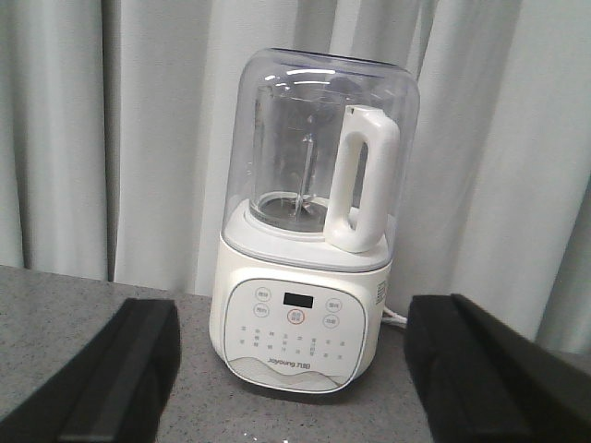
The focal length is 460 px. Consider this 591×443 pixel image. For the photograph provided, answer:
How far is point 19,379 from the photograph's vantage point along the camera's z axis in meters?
0.497

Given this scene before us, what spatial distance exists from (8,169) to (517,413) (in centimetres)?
74.3

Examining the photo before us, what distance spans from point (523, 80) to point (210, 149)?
41.7 centimetres

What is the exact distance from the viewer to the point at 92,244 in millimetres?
681

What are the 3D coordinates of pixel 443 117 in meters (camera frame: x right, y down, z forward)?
(0.189, -0.113, 0.594)

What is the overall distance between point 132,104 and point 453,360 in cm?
59.2

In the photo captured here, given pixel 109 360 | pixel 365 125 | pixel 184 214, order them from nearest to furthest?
pixel 109 360 < pixel 365 125 < pixel 184 214

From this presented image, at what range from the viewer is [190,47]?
0.601 m

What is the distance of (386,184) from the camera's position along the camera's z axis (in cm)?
46.3

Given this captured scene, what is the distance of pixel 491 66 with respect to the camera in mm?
591

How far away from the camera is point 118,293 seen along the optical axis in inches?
26.49

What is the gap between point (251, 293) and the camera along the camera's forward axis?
470 mm

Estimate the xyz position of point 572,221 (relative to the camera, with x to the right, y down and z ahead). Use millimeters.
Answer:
(363, 21, 613)

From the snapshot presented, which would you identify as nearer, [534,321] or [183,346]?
[183,346]

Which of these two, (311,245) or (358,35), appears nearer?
(311,245)

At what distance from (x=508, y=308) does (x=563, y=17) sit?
0.394 meters

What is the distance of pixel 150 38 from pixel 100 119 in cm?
13.4

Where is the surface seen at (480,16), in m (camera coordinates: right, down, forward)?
(0.222, -0.230, 0.562)

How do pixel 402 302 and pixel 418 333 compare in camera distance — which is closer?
pixel 418 333

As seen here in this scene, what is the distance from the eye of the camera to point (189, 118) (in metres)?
0.630

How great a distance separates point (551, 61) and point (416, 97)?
0.761 feet

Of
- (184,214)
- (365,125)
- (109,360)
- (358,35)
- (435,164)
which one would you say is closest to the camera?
(109,360)

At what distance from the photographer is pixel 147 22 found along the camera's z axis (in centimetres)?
56.7
